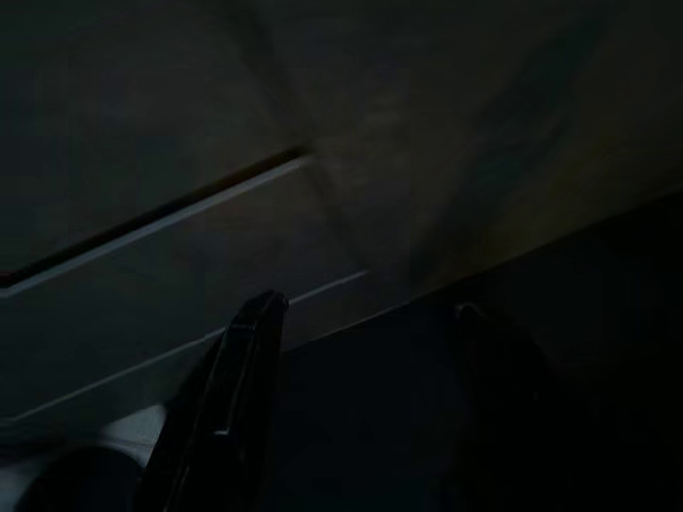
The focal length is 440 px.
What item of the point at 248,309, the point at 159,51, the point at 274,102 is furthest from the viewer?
the point at 274,102

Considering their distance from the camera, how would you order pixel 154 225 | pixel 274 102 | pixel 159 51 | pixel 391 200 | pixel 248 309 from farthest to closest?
pixel 391 200, pixel 154 225, pixel 274 102, pixel 159 51, pixel 248 309

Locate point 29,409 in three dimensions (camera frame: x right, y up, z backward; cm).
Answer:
(-38.1, -19.3, -51.6)

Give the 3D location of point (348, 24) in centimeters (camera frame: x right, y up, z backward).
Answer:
(0.2, 9.7, -18.4)

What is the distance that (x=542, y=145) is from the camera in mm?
353

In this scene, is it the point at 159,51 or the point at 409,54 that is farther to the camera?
the point at 409,54

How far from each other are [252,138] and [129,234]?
0.105m

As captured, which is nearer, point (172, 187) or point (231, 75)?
point (231, 75)

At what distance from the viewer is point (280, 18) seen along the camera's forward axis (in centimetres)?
17.2

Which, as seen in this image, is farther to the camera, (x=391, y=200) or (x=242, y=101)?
(x=391, y=200)

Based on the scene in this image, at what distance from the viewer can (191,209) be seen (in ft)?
0.867

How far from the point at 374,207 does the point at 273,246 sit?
0.284 feet

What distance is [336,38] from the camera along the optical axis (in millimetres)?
189

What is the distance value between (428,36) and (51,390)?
0.535 m

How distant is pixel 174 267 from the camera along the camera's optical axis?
1.047 ft

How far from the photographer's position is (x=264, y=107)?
0.210 metres

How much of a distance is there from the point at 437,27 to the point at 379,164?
0.103 m

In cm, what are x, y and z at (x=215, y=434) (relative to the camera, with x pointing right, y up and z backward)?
(-2.0, -2.8, -6.6)

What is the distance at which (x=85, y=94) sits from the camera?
0.557 ft

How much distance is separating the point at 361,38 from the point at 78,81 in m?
0.118

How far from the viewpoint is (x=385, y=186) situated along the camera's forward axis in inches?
12.69

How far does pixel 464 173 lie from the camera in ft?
1.144

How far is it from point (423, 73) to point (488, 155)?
13.0cm
